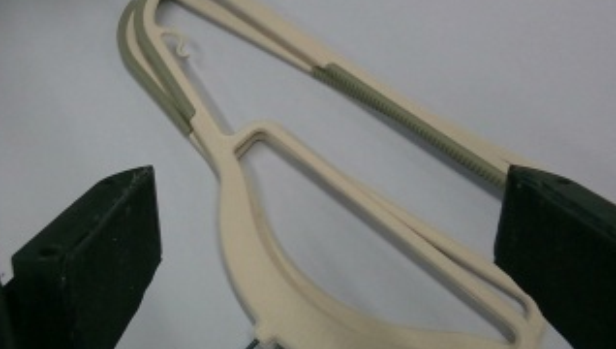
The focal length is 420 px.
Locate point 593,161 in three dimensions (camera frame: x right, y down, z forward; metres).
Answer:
(0.139, -0.006, 0.210)

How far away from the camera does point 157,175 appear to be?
0.208 meters

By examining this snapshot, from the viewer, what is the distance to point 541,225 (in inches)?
3.38

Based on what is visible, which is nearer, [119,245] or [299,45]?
[119,245]

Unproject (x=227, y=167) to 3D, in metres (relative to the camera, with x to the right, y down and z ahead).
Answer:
(-0.040, -0.003, 0.205)

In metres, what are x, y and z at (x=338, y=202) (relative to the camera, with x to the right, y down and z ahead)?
(0.014, 0.013, 0.200)

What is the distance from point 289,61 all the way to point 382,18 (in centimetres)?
6.8

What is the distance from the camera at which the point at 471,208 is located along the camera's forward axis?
19.8cm

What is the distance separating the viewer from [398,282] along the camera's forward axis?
18.1cm

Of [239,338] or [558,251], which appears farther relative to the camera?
[239,338]

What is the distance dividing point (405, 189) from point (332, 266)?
52mm

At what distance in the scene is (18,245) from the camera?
0.189m

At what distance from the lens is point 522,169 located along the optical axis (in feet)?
0.305

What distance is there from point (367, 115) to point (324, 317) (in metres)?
0.107

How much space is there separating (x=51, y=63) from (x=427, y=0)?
0.239 m

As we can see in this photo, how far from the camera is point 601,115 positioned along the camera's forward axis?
0.223 m

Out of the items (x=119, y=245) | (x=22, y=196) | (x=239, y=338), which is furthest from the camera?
(x=22, y=196)

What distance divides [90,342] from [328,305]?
120 millimetres

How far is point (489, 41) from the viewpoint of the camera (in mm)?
252

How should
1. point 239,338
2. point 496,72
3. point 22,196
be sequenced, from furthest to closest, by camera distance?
point 496,72 → point 22,196 → point 239,338

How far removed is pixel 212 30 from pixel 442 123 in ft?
0.495

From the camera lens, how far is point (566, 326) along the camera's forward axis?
82mm

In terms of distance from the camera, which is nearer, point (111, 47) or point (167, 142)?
point (167, 142)
